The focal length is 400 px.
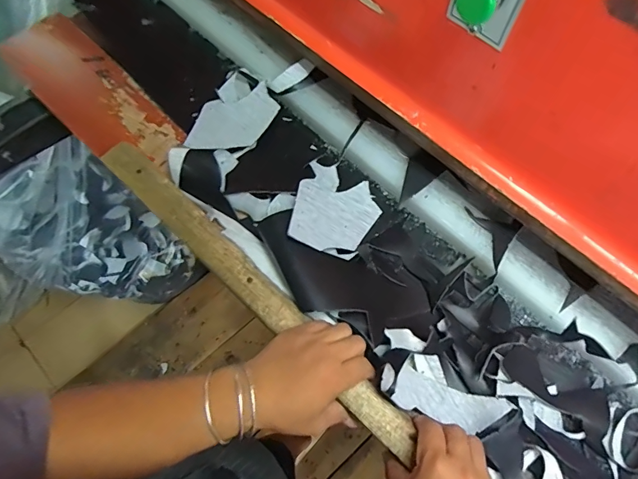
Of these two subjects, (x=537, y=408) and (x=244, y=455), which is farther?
(x=244, y=455)

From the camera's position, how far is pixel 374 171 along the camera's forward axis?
0.525m

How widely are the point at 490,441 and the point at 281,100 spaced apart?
0.493m

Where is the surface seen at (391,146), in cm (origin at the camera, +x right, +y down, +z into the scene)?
(9.7, -12.3, 52.8)

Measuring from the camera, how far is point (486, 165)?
1.458 feet

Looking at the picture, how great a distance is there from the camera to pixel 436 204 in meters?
0.495

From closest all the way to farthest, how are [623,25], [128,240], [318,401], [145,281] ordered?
[623,25], [318,401], [128,240], [145,281]

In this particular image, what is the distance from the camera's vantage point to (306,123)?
23.14 inches

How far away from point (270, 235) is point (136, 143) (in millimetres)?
238

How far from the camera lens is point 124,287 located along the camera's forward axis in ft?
3.864

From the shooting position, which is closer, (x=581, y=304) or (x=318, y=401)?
(x=318, y=401)

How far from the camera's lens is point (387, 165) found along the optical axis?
0.520 meters

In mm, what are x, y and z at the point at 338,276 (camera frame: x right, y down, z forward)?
(24, 44, 484)

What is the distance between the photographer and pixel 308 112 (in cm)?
57.8

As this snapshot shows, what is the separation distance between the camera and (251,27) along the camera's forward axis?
1.942 ft

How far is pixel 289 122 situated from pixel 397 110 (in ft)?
0.580

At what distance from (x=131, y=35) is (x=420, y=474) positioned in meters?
0.699

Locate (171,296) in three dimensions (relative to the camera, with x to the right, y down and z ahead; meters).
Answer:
(-0.476, 0.185, 1.345)

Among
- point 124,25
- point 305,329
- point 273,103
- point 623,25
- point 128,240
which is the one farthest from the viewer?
point 128,240

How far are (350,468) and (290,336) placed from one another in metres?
0.978

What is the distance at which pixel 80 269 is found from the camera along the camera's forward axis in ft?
3.479

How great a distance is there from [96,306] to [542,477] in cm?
150.5

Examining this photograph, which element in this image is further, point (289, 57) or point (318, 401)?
point (289, 57)
